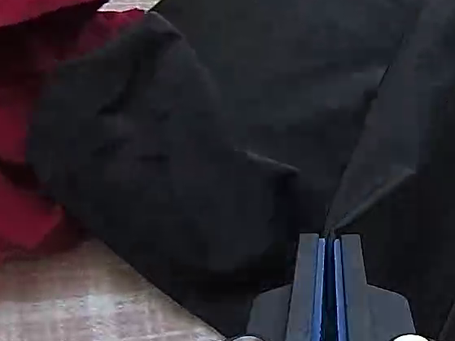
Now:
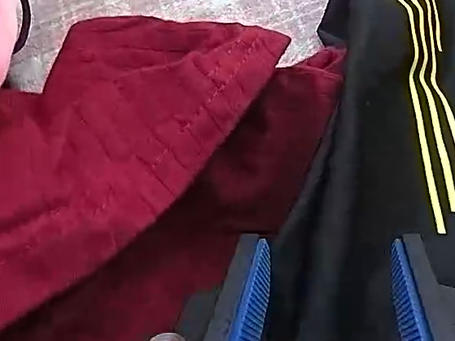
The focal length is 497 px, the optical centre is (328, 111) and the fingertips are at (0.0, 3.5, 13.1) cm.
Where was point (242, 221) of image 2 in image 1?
[44, 87]
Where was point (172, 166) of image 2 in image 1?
[9, 9]
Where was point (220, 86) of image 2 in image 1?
out of view
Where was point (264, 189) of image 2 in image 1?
[60, 65]
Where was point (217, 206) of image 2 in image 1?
[35, 68]
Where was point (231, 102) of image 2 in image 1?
out of view
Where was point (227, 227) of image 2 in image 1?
[33, 87]
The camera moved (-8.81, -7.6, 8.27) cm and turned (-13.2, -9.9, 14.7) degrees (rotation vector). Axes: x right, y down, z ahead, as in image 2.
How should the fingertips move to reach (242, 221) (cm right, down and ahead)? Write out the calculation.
Same point in image 1: (44, 87)
Lens distortion: large, but it has little effect on this depth
Corrected for the turn = (44, 87) rotated by (13.2, 9.9, -14.7) degrees = (132, 36)
Disparity in y = 36 - 221 = -185 px
Pixels from centre = 36 - 111 = -75 px
Depth = (focal length * move down - pixels from centre * move ahead) / disparity = (497 * (-7.6) - (-75) * 8.27) / (-185) = (-3777.2 - (-620.25)) / (-185) = -3156.95 / (-185) = 17.1 cm
Right of the camera = (x - centre x) * depth / focal length = (242 - 328) * 17.1 / 497 = -3.0 cm
Down from the camera = (y - centre y) * depth / focal length = (221 - 111) * 17.1 / 497 = 3.8 cm
From the fingertips = (right, down, depth) - fingertips = (-3.0, 3.8, 17.1) - (0.0, 3.5, 13.1) = (-3.0, 0.3, 4.0) cm
Would the fingertips close on that exact spot? no
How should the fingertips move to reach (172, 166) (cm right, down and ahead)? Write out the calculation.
Same point in image 1: (9, 9)
Lens distortion: large, but it has little effect on this depth
Corrected for the turn = (9, 9) rotated by (13.2, 9.9, -14.7) degrees = (77, -28)
Disparity in y = -28 - 166 = -194 px
Pixels from centre = -28 - 111 = -139 px
Depth = (focal length * move down - pixels from centre * move ahead) / disparity = (497 * (-7.6) - (-139) * 8.27) / (-194) = (-3777.2 - (-1149.53)) / (-194) = -2627.67 / (-194) = 13.5 cm
Right of the camera ~ -4.4 cm
Down from the camera ~ 1.6 cm
From the fingertips = (right, down, depth) - fingertips = (-4.4, 1.6, 13.5) - (0.0, 3.5, 13.1) = (-4.4, -1.9, 0.4) cm
Would the fingertips close on that exact spot? maybe
